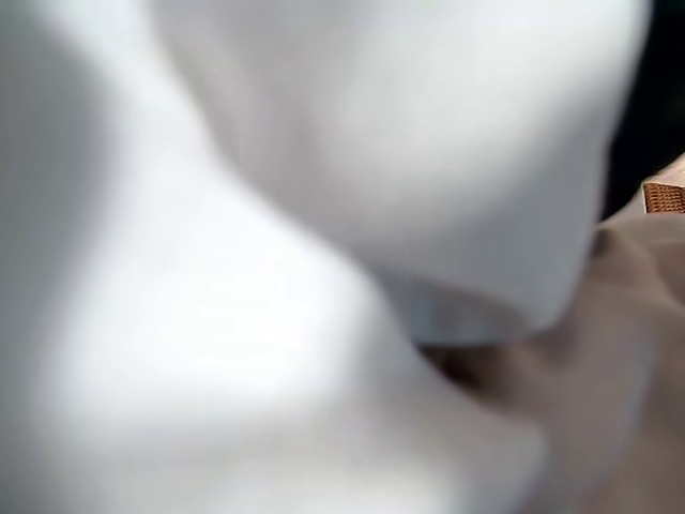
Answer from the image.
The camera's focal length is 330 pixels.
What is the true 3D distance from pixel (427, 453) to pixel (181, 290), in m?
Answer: Approximately 0.059 m.
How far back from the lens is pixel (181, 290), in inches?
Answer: Roughly 2.4 in from the viewpoint.
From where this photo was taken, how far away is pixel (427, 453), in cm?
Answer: Estimated at 7.0 cm.
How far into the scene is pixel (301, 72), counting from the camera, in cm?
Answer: Roughly 7.3 cm from the viewpoint.
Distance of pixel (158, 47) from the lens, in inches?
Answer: Close to 2.4 in.
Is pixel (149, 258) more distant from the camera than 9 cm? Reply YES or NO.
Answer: NO.
